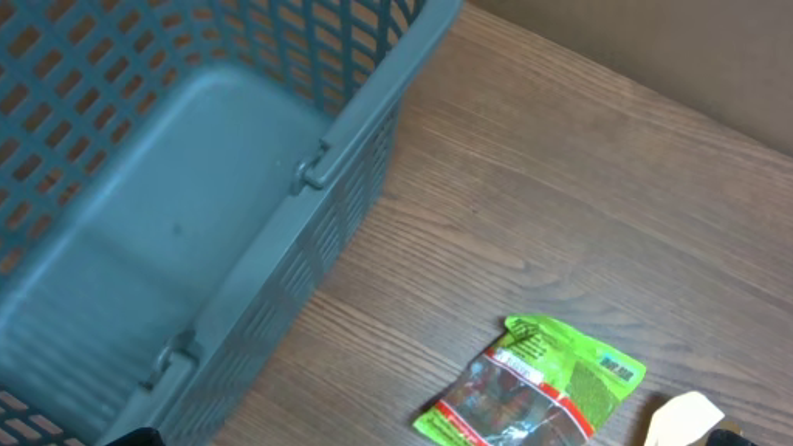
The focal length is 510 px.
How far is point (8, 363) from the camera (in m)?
0.45
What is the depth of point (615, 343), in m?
0.50
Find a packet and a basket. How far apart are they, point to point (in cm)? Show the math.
Packet: pixel (544, 386), depth ≈ 44.3 cm
Basket: pixel (160, 130), depth ≈ 50.7 cm
Difference in the image plane ≈ 44.7 cm
Depth difference = 50.7 - 44.3 = 6.4 cm
Distance = √(difference in the image plane² + depth difference²) = √(44.7² + 6.4²) = 45.2 cm
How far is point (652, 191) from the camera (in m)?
0.54
